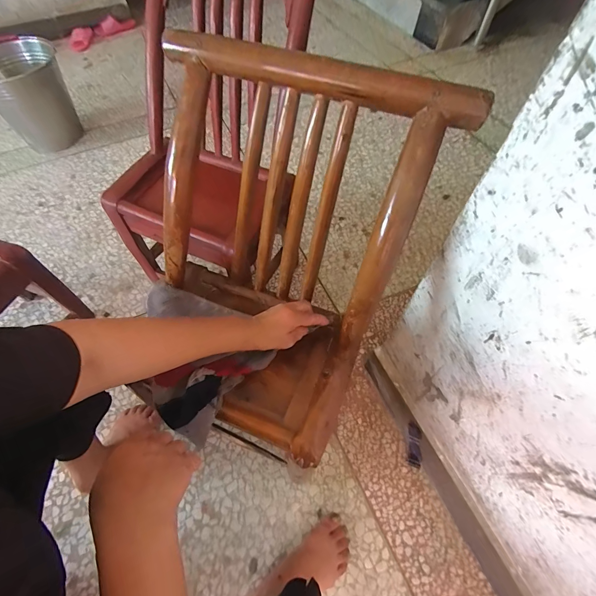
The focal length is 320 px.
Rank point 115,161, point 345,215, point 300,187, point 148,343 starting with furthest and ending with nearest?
point 115,161, point 345,215, point 300,187, point 148,343

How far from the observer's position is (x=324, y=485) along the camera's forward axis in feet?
2.318

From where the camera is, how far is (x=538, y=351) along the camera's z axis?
382 mm

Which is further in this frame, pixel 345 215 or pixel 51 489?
pixel 345 215

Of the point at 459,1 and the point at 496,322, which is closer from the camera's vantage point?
the point at 496,322

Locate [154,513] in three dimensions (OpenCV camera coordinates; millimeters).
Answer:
(-115, 173, 241)

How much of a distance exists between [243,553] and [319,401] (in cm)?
40.6

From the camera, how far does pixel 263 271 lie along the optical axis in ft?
1.875

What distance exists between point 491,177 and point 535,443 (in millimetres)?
334

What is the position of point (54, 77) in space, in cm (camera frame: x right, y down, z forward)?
(-88.0, -78.8, 115.1)

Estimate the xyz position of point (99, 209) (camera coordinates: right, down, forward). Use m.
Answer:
(-0.728, -0.320, 1.149)

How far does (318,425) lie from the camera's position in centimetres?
47.8

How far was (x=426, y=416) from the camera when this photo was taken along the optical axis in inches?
26.08

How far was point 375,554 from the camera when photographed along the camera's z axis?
63.9cm

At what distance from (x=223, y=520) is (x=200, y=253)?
1.865 ft

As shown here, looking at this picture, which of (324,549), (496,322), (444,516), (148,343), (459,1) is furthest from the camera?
(459,1)

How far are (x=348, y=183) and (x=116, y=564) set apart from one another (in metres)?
1.238

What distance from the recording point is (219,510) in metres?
0.661

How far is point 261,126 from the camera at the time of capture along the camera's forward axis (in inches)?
18.32

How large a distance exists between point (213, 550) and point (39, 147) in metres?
1.629

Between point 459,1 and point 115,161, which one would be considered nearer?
point 115,161

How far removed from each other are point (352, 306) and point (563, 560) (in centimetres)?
44.8

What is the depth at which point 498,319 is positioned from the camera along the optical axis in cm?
42.0
